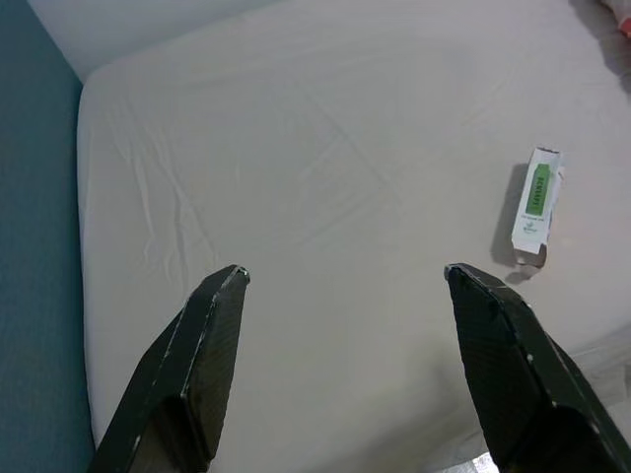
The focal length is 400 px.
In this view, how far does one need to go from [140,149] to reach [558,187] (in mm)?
603

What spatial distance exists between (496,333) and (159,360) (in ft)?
0.22

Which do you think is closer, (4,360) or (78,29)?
(4,360)

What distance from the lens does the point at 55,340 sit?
44.8 cm

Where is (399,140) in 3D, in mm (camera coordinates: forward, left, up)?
(575, -115, 134)

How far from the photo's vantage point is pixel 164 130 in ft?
2.21

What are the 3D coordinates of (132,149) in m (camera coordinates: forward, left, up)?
(0.653, 0.307, 0.139)

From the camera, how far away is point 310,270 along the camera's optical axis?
485 millimetres

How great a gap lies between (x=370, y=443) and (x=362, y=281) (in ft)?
0.56

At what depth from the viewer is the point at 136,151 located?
64.8 centimetres

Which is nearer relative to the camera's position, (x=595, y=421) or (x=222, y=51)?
(x=595, y=421)

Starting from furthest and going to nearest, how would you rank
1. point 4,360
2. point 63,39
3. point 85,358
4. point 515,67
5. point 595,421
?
point 63,39 > point 515,67 > point 85,358 > point 4,360 > point 595,421

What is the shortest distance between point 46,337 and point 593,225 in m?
0.63

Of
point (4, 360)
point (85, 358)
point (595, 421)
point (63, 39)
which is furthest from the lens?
point (63, 39)

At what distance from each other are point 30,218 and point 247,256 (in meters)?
0.27

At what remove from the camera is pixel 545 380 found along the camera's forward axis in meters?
0.07

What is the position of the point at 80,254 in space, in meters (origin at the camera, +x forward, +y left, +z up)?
(0.574, 0.346, -0.031)

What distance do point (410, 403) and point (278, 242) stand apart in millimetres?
242

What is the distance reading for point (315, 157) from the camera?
1.909 ft

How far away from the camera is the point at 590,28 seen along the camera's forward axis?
623mm

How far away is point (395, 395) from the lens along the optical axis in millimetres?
411

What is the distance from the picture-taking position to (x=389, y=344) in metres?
0.43
